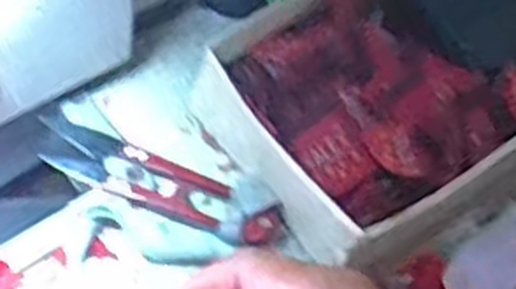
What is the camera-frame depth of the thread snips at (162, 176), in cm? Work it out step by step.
Edges: (45, 137), (283, 236)
Real size parallel to the image plane ≈ 10.4 cm
Apparent size = √((283 − 45)² + (236 − 137)²) = 258 px
Focal length ≈ 980 px
Depth = focal length × real size / apparent size = 980 × 10.4 / 258 = 39.5 cm
